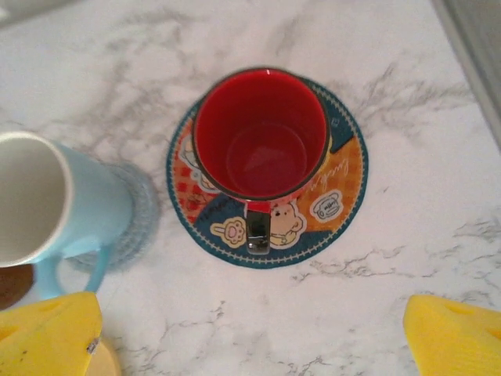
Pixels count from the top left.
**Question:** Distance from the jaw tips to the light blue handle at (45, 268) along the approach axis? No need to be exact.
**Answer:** Around 8 centimeters to go.

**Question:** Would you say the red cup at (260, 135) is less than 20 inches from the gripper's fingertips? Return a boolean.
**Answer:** true

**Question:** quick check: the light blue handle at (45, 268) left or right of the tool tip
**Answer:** Left, judging by the image.

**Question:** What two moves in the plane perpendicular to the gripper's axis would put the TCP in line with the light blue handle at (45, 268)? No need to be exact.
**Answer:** The gripper should go 13 centimeters left and 5 centimeters down.

